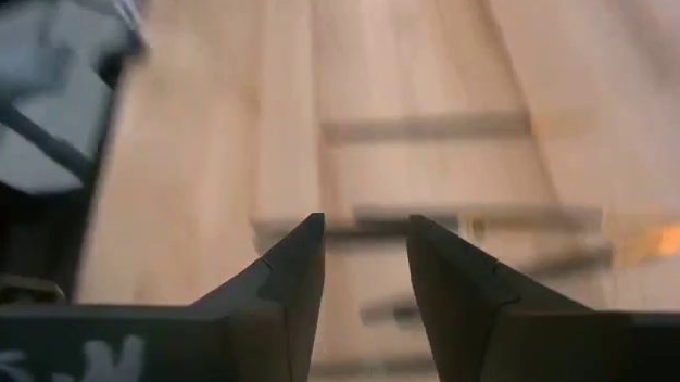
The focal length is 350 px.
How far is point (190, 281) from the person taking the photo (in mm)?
236

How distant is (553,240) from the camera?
0.19 metres

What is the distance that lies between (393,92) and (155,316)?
0.24m

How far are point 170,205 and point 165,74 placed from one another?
0.14 m

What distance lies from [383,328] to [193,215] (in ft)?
0.52

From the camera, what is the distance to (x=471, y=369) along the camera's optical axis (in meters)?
0.07

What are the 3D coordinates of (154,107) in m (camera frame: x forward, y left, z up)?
(0.316, 0.167, 0.075)

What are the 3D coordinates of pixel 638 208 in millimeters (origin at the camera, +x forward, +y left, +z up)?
(181, -155, -9)

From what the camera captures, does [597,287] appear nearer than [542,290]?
No

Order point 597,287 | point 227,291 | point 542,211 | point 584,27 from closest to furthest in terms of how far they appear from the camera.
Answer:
point 227,291, point 597,287, point 542,211, point 584,27

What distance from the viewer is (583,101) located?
21.1cm

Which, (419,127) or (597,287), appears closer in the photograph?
(597,287)

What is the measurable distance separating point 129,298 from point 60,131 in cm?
21.2

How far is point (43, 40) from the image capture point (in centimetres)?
43.0

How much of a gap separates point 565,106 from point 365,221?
14.1cm

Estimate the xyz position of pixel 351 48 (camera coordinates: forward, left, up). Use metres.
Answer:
(0.279, -0.009, 0.113)

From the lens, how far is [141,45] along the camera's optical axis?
0.35 meters

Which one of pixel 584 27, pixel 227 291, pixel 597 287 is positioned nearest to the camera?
pixel 227 291

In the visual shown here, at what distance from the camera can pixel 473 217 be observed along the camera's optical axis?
0.20 meters

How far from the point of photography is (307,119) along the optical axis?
263mm

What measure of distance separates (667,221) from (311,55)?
0.25 meters

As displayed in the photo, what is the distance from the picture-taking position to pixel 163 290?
9.41 inches
